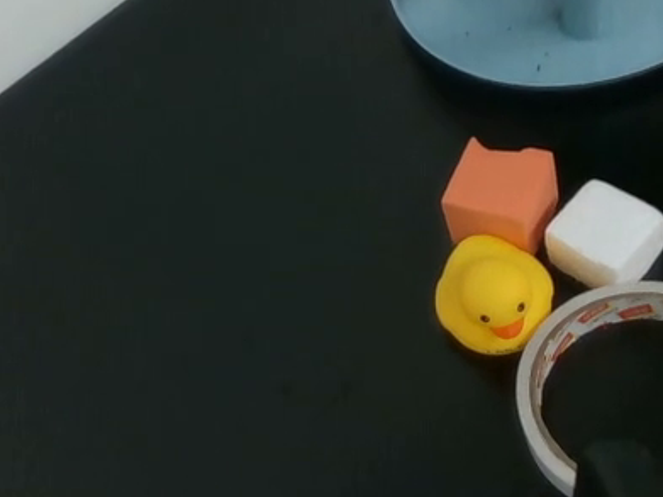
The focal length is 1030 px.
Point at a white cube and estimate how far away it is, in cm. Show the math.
Position in the image: (606, 236)
Opposite edges: (559, 210), (651, 264)
Size in the image = sqrt((651 - 559)**2 + (264 - 210)**2) = 107 px
Actual size ~ 4.4 cm
Depth = focal length * actual size / size in the image = 1030 * 4.4 / 107 = 42.4 cm
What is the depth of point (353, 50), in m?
0.571
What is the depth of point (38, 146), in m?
0.600
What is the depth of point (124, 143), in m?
0.581
